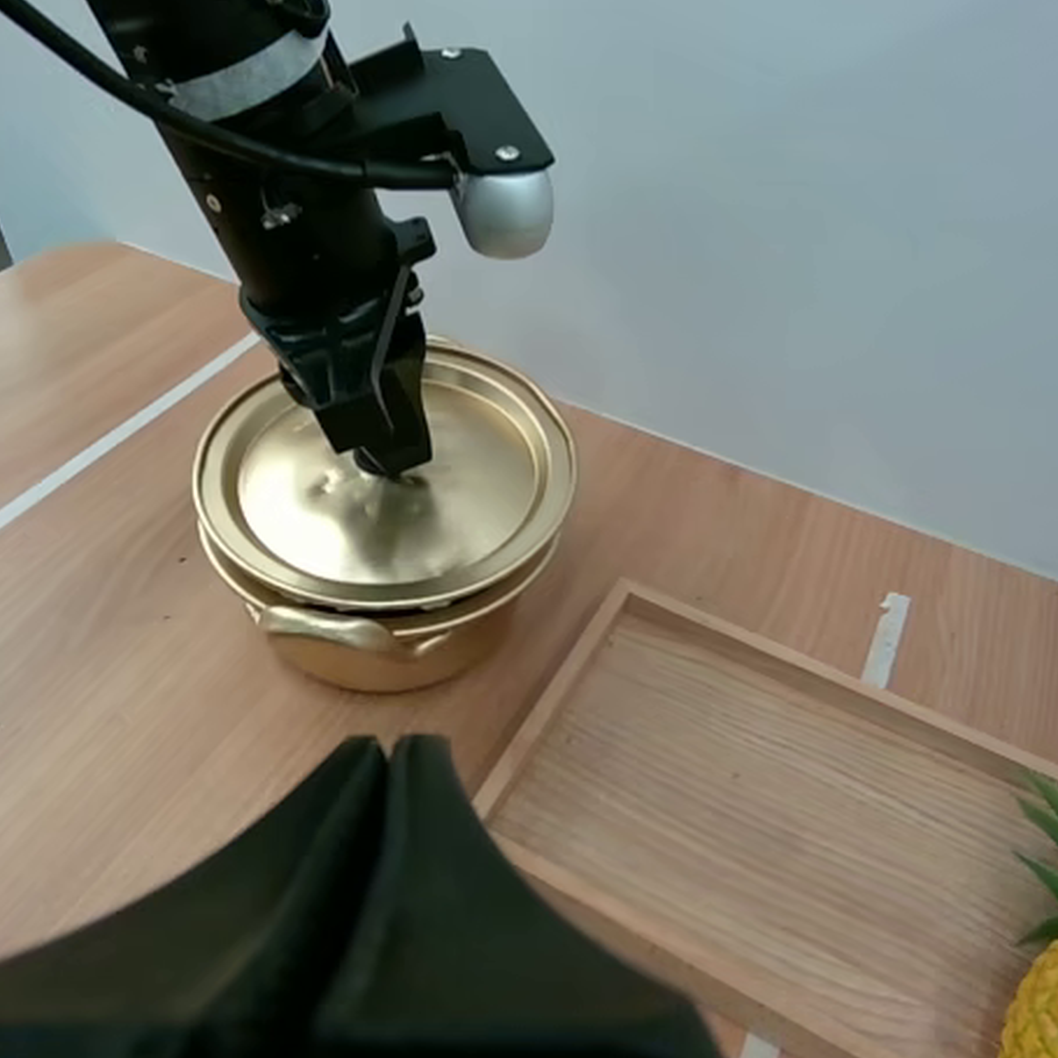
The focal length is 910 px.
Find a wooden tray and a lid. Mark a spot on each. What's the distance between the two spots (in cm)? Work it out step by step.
Wooden tray: pixel (784, 835), depth ≈ 37.1 cm
Lid: pixel (340, 538), depth ≈ 38.9 cm
Gap across the image ≈ 22.3 cm
Depth gap = 38.9 - 37.1 = 1.8 cm
Total distance = sqrt(gap across the image^2 + depth gap^2) = sqrt(22.3^2 + 1.8^2) = 22.4 cm
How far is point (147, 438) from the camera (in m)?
0.550
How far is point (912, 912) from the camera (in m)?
0.349
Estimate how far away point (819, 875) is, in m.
0.359
